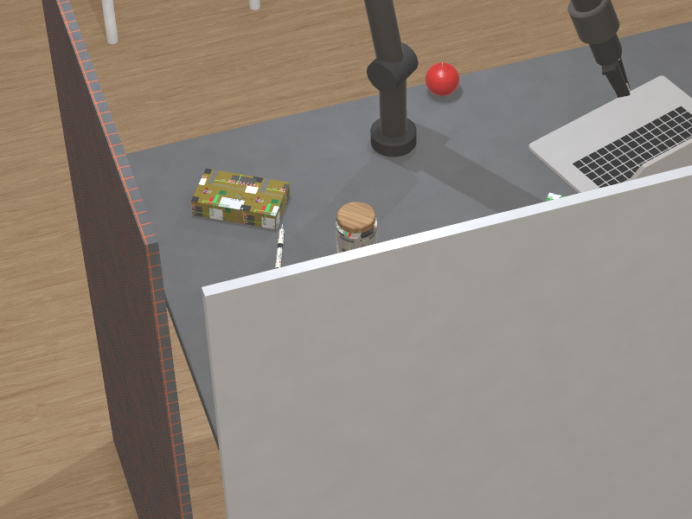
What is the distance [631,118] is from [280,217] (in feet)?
2.29

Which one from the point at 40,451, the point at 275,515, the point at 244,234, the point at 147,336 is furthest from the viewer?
the point at 40,451

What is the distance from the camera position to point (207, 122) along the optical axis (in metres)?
5.33

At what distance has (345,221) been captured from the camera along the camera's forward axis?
12.334 ft

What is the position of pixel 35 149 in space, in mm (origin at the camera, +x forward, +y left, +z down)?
(5281, 751, -267)

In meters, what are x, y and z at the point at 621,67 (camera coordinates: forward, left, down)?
(3.602, -0.455, -0.317)

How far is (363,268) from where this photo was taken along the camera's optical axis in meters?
3.29

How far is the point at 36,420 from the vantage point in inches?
184.36

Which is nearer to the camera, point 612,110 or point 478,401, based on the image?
point 478,401

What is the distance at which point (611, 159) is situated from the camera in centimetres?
400.7

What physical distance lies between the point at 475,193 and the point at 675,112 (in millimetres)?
432

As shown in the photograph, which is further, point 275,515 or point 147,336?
point 275,515

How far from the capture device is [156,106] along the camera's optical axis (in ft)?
17.64

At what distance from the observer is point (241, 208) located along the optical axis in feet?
12.83

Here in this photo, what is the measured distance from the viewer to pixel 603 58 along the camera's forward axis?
354.3 centimetres

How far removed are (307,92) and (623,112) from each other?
144.6 centimetres

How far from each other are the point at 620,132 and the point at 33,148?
1.76m
